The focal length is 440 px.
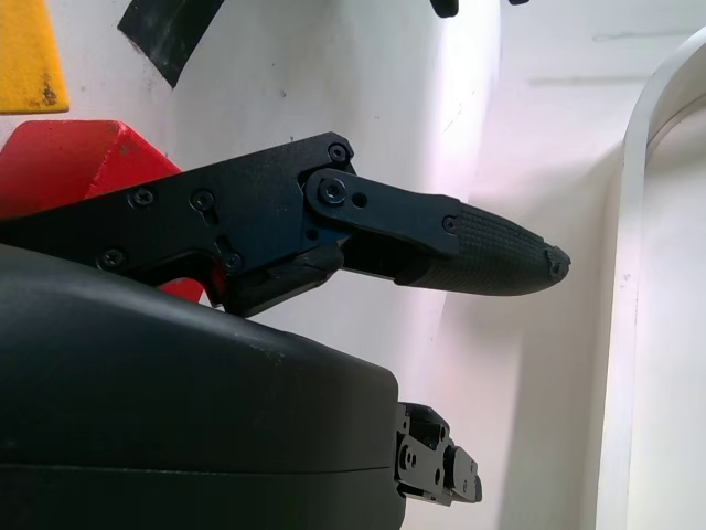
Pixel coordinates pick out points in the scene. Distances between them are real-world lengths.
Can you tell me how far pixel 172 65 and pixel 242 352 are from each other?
0.506 ft

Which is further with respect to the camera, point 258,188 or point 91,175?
point 91,175

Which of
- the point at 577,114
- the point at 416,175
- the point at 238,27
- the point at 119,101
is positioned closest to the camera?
the point at 119,101

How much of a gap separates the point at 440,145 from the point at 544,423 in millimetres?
363

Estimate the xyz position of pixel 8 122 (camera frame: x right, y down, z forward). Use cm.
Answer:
(-10.2, -4.2, 12.4)

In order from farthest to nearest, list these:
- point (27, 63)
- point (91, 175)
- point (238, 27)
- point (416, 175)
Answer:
point (416, 175), point (238, 27), point (91, 175), point (27, 63)

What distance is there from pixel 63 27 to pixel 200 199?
10.5 cm

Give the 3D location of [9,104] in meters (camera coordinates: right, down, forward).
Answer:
(-0.068, -0.031, 0.083)

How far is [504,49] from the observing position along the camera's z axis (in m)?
0.768

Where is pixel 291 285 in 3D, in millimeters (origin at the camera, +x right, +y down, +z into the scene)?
(-14, 4, 86)

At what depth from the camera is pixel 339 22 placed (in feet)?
0.936

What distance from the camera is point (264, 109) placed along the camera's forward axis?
0.226 meters

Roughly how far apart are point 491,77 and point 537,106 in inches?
3.52

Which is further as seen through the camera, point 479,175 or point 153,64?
point 479,175

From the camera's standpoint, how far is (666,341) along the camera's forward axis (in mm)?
533

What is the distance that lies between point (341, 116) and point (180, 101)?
0.457 ft

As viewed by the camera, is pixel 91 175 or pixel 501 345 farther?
pixel 501 345

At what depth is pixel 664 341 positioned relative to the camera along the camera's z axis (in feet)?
1.751

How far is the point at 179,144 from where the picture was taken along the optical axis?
180 millimetres

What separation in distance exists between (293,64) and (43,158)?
16.2cm

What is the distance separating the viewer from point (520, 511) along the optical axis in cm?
51.1

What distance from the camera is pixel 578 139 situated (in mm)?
663

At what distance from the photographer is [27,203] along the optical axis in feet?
0.358
